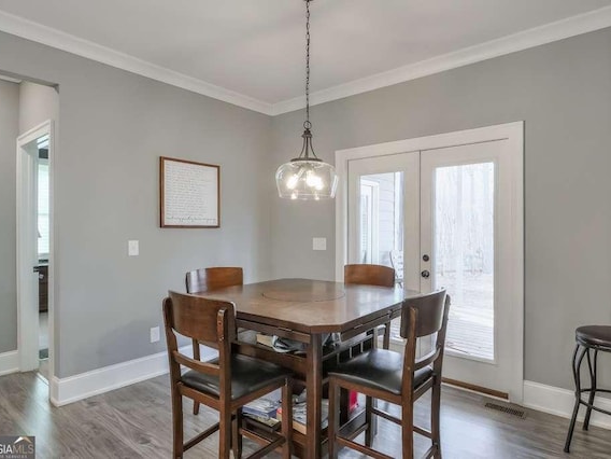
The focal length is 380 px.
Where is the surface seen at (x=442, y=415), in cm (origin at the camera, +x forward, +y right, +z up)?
(251, 91, -123)

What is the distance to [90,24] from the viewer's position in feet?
8.23

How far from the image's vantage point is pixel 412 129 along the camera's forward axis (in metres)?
3.17

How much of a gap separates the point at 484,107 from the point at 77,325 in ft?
11.0

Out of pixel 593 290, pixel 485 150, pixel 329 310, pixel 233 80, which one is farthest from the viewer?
pixel 233 80

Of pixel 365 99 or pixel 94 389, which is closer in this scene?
pixel 94 389

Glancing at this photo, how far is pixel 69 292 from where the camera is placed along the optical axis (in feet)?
8.97

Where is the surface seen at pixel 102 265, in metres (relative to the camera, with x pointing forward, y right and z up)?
(2.91, -1.53, -0.27)

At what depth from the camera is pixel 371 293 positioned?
228cm

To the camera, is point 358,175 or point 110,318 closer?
point 110,318

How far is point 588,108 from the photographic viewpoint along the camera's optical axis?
240 cm

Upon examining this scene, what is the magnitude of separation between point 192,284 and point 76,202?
112 centimetres

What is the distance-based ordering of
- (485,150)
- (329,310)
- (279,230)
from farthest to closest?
1. (279,230)
2. (485,150)
3. (329,310)

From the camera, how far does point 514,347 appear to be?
267 centimetres

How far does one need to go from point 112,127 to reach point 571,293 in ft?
11.4

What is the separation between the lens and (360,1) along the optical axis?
2.24 meters

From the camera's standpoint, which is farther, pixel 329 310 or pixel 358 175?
pixel 358 175

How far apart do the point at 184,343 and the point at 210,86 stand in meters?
2.36

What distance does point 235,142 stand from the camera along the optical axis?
3843mm

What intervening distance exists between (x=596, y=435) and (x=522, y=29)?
102 inches

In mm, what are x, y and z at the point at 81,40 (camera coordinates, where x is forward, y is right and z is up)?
(2709, -1576, 1327)

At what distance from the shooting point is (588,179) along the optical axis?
239cm

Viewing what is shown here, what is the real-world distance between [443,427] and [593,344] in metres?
0.98
